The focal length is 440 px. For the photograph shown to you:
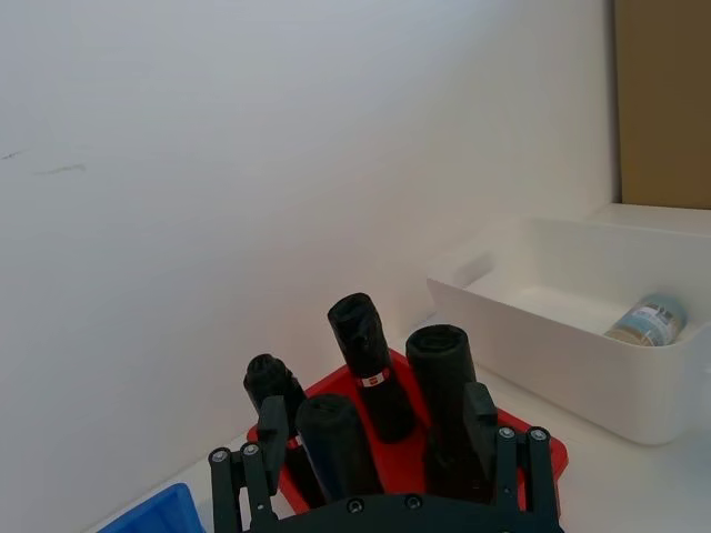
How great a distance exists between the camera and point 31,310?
39.9 centimetres

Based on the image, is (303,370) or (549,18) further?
(549,18)

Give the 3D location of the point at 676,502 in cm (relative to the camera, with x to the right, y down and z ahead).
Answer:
(23.9, 18.2, 32.6)

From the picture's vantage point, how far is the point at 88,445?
1.451ft

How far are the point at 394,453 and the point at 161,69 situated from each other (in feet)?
1.454

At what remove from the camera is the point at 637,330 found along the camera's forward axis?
0.431 metres

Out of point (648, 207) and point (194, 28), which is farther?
point (648, 207)

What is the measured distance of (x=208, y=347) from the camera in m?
0.491

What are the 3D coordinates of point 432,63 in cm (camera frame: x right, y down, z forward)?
(10.1, -26.3, 58.3)

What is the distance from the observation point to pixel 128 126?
1.364ft

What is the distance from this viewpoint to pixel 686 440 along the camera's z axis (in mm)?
366

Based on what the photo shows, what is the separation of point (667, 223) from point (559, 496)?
21.87 inches

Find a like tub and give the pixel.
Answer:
(648, 323)

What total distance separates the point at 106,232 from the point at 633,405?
1.619 feet

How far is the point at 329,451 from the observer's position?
273mm

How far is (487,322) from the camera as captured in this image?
46.3 cm

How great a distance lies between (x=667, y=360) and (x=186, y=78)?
48.6 cm

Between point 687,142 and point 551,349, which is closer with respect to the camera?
point 551,349
